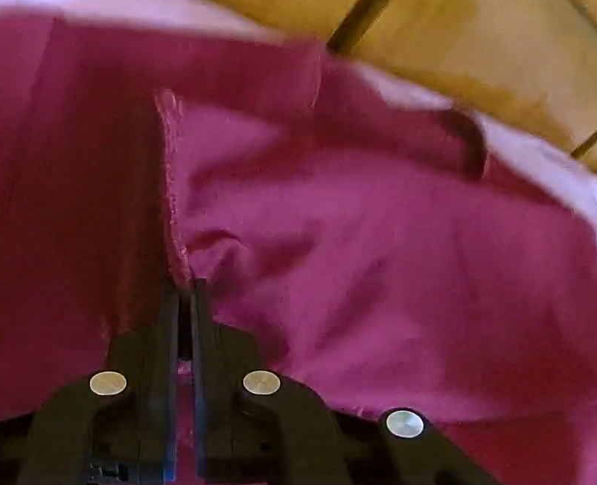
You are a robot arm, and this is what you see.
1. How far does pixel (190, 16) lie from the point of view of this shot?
Roughly 23.2 centimeters from the viewpoint.
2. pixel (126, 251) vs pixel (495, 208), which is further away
I'd go with pixel (495, 208).
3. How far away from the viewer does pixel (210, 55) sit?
That's 20.5 centimeters.
